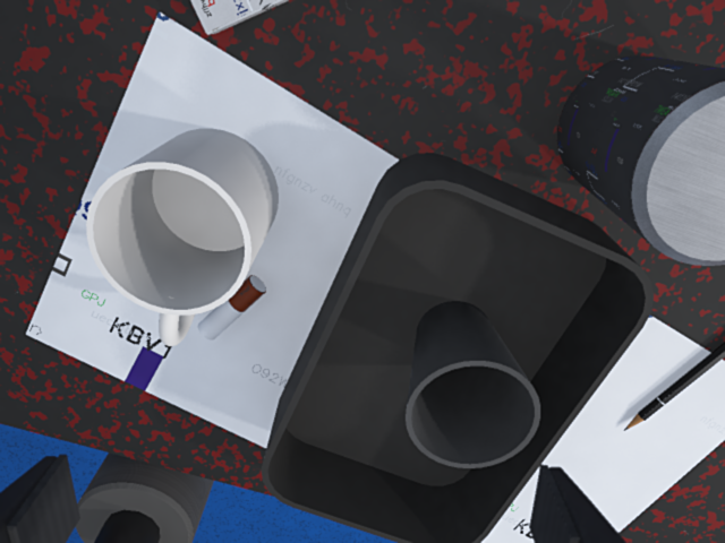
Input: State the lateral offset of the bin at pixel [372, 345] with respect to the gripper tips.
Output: Best guess: 0.019 metres to the right.
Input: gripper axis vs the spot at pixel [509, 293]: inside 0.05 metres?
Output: No.
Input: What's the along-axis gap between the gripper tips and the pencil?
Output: Approximately 0.224 metres.
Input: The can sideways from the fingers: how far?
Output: For the can: 0.120 metres to the right.
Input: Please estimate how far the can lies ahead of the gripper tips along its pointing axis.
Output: 0.116 metres.
